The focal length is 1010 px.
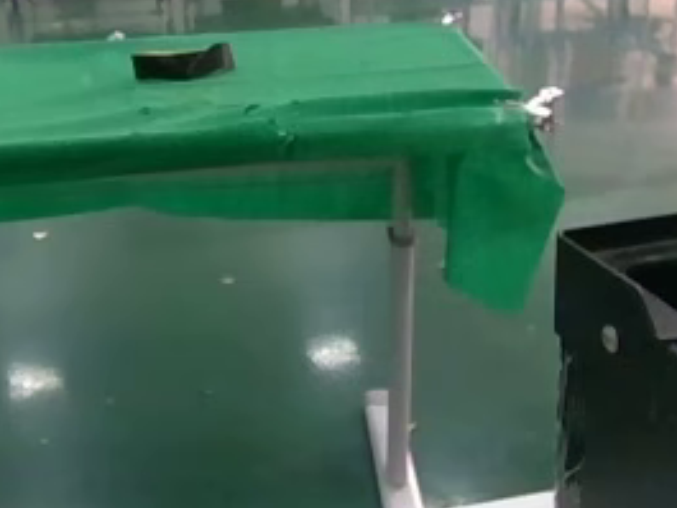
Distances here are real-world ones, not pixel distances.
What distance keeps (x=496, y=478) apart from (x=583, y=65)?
2.87 m

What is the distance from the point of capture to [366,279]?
2584 millimetres

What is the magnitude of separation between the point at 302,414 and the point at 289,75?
867mm

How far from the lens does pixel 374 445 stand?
1.84 metres

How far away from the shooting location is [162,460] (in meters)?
1.84

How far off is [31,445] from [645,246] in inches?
64.37

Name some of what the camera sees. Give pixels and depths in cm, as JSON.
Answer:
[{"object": "green-covered table", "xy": [57, 121], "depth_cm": 119.3}]

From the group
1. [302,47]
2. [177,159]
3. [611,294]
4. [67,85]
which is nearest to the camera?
[611,294]

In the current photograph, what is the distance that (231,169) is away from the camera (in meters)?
1.16

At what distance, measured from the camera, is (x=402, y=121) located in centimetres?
113.8

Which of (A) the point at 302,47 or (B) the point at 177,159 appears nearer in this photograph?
(B) the point at 177,159

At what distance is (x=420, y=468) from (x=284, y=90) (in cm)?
84.7

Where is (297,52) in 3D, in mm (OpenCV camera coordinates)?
(-61, -295, 1465)

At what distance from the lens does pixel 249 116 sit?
1.16m

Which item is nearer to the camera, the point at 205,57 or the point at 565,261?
the point at 565,261

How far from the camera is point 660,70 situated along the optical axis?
422.3cm

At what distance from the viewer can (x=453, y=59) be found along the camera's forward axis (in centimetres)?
138.2

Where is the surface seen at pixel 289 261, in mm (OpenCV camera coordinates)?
(-134, 18, 2675)
